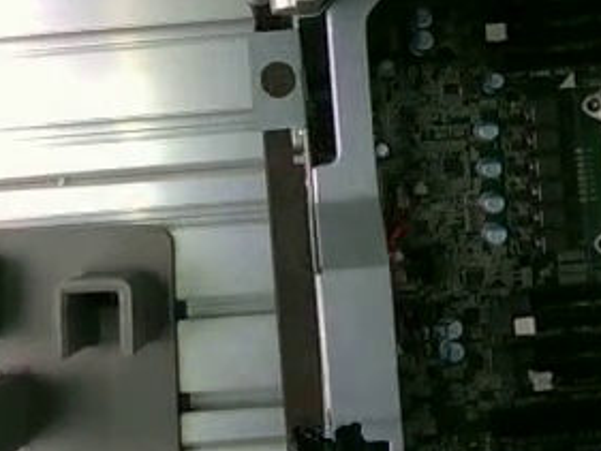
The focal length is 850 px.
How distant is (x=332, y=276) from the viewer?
0.635 ft

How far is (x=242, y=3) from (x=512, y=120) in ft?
0.404

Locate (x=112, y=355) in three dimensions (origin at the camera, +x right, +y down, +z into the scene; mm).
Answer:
(-80, 55, 360)

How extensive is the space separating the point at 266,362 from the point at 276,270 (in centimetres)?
4.3

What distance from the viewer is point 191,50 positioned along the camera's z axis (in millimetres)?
360

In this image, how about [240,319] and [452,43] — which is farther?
[240,319]

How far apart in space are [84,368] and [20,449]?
44 mm

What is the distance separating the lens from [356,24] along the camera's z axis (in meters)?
0.207

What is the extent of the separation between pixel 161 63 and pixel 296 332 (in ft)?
0.419

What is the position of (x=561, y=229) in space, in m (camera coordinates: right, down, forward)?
(0.104, 0.002, 0.339)

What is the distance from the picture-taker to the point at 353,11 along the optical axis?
0.680 feet

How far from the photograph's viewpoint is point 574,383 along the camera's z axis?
33.7 cm

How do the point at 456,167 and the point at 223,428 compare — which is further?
the point at 223,428

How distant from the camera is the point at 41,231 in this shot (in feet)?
1.180

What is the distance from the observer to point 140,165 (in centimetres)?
36.2

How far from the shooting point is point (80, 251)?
0.359 m

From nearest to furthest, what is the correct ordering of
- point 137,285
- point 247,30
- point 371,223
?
1. point 371,223
2. point 137,285
3. point 247,30

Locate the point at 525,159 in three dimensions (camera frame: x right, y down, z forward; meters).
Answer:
(0.090, -0.027, 0.341)

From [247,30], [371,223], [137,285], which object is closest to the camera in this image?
[371,223]

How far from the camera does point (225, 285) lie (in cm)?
36.2

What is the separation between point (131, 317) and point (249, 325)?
59mm

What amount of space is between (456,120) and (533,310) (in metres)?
0.081
